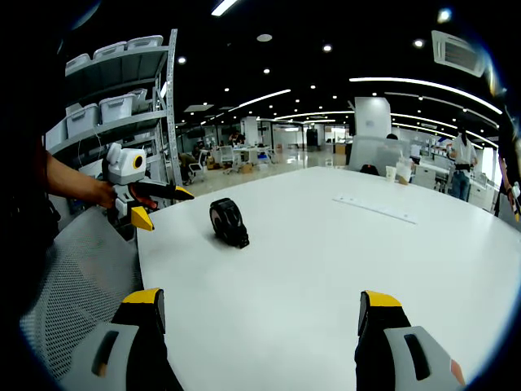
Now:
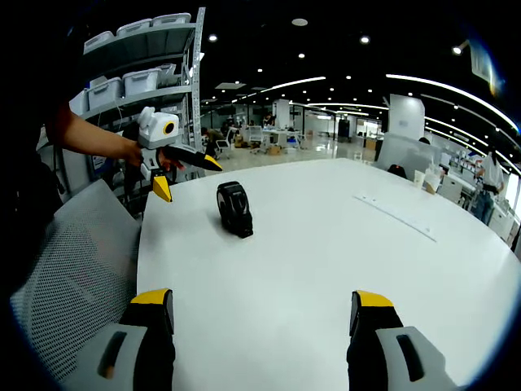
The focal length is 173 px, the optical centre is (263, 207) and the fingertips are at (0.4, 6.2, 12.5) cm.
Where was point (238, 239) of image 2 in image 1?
[236, 250]
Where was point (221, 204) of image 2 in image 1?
[216, 219]
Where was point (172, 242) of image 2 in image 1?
[171, 261]
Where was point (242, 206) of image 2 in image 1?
[237, 219]
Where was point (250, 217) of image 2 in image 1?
[244, 229]
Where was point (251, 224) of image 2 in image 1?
[247, 235]
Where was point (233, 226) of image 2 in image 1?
[230, 239]
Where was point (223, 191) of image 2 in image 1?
[217, 208]
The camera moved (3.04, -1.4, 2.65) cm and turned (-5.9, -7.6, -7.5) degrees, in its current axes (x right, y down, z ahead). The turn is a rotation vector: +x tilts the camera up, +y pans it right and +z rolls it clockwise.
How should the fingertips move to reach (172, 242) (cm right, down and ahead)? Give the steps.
In image 1: (171, 261)
Lens distortion: significant, but it mostly cancels in the depth
With the camera's turn undone = (171, 261) rotated by (5.9, 7.6, 7.5) degrees = (196, 230)
Shift in x = 196 - 172 = 24 px
Pixels from centre = 196 - 263 = -67 px
Depth = (focal length * move right - pixels from centre * move ahead) / shift = (173 * 3.04 - (-67) * 2.65) / 24 = (525.92 - (-177.55)) / 24 = 703.47 / 24 = 29.3 cm
Right of the camera ≈ -17.4 cm
Down from the camera ≈ 6.6 cm
From the fingertips = (right, down, depth) - fingertips = (-17.4, 6.6, 29.3) - (0.4, 6.2, 12.5) = (-17.8, 0.4, 16.8) cm
Would the fingertips close on that exact spot? no
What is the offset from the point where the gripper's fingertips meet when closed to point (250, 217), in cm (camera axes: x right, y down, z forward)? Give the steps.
In image 1: (244, 229)
Lens distortion: small
With the camera's turn undone = (244, 229) rotated by (5.9, 7.6, 7.5) degrees = (266, 210)
Shift in x = 266 - 250 = 16 px
Pixels from centre = 266 - 263 = 3 px
Depth = (focal length * move right - pixels from centre * move ahead) / shift = (173 * 3.04 - 3 * 2.65) / 16 = (525.92 - 7.95) / 16 = 517.97 / 16 = 32.4 cm
Right of the camera = (x - centre x) * depth / focal length = (250 - 263) * 32.4 / 173 = -2.4 cm
Down from the camera = (y - centre y) * depth / focal length = (217 - 207) * 32.4 / 173 = 1.9 cm
From the fingertips = (right, down, depth) - fingertips = (-2.4, 1.9, 32.4) - (0.4, 6.2, 12.5) = (-2.8, -4.3, 19.9) cm
Would the fingertips close on that exact spot? no
